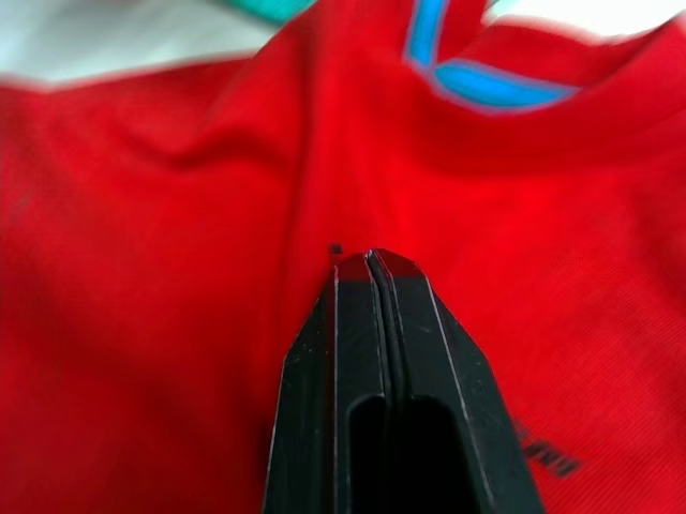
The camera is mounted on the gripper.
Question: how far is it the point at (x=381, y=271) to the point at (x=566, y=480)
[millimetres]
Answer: 49 millimetres

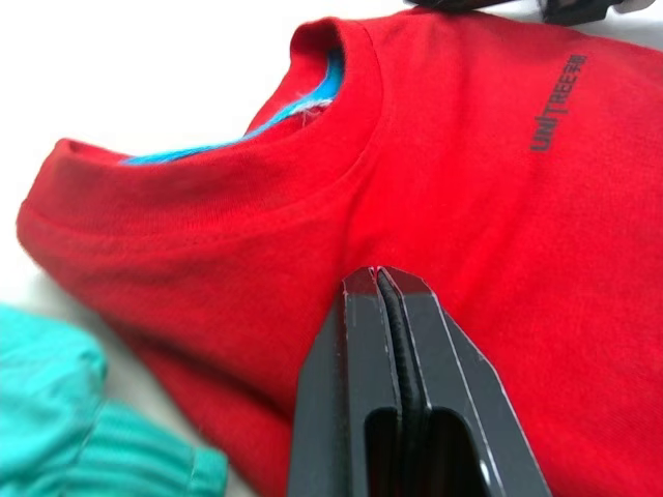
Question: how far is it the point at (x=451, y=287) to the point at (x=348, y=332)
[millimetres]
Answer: 44 millimetres

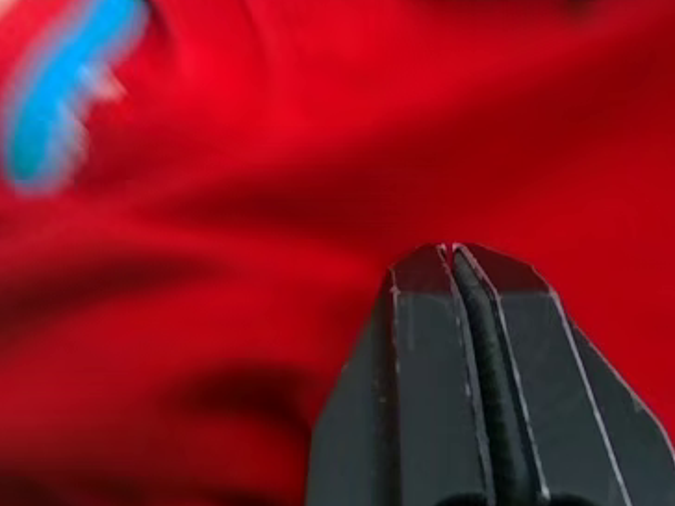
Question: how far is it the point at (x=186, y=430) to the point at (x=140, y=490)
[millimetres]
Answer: 9 millimetres

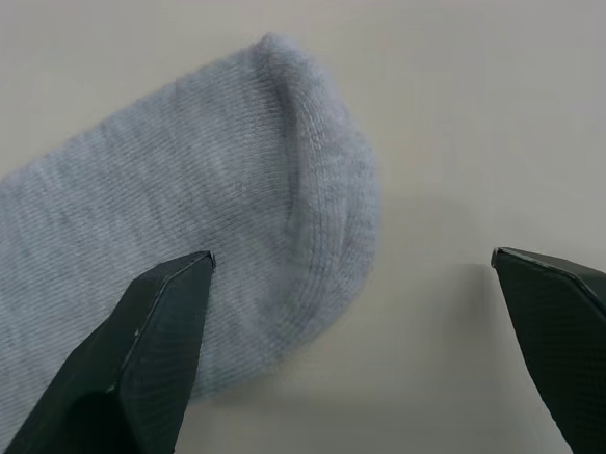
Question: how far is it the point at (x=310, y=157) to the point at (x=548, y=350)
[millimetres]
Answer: 63 millimetres

